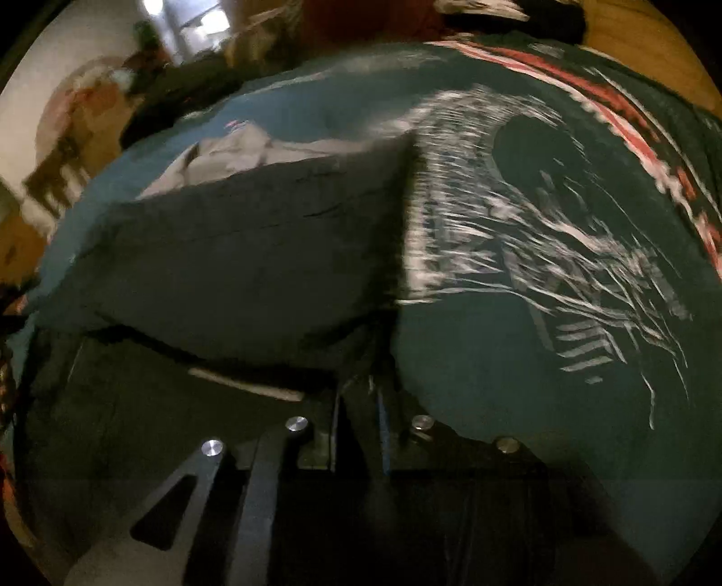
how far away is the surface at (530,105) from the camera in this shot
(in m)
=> 0.196 m
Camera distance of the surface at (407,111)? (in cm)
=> 23.5 cm
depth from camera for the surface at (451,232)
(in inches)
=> 5.5 in
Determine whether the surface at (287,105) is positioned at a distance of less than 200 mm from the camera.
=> no
